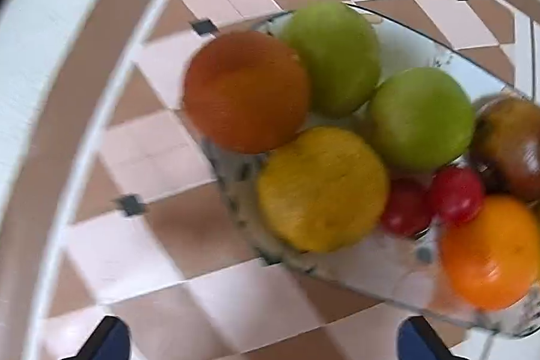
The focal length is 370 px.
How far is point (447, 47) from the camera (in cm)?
19.3
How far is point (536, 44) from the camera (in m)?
0.233
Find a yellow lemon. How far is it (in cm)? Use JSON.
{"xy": [323, 190], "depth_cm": 14.9}
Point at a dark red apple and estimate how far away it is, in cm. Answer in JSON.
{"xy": [521, 148], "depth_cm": 15.9}
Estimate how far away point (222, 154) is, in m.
0.180
